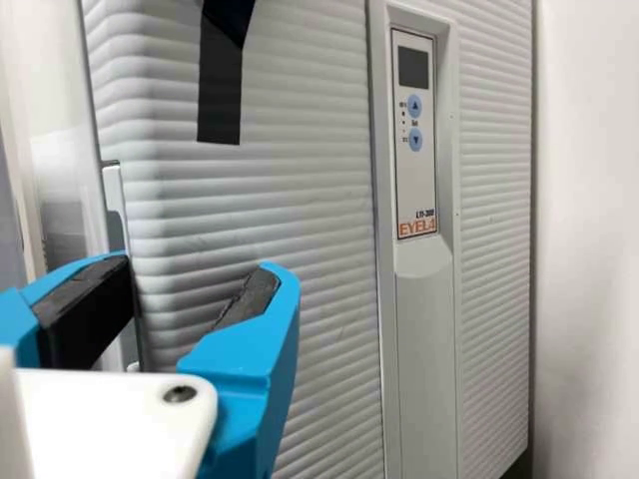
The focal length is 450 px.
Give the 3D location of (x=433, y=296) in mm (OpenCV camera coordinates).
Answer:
(36, 18, 140)

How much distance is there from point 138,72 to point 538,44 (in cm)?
15.0

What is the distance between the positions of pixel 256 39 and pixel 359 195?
0.04 m

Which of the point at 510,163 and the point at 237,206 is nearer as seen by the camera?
the point at 237,206

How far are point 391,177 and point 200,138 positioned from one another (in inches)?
2.14

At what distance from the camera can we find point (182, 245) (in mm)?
93

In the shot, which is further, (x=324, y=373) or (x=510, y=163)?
(x=510, y=163)

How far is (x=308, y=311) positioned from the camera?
0.369ft

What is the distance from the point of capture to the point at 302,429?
115 mm

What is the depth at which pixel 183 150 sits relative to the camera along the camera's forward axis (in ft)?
0.30

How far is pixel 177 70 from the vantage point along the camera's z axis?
88 millimetres

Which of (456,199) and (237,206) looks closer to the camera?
(237,206)

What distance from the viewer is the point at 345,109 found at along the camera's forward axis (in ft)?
0.37

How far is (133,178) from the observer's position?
3.46 inches

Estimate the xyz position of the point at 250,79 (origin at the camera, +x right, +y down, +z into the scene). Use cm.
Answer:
(-1.5, -3.4, 9.7)

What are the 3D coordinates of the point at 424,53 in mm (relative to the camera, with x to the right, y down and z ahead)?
(29, -52, 126)

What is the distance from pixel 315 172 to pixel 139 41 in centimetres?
4.6

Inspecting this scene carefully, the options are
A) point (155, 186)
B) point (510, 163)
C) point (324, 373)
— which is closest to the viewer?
point (155, 186)

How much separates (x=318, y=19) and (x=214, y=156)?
4.1cm

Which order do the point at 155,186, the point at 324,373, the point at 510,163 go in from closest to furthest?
the point at 155,186
the point at 324,373
the point at 510,163

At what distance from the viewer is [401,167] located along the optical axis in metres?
0.13

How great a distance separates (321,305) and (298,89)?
0.05 metres

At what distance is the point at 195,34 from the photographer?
0.09 metres
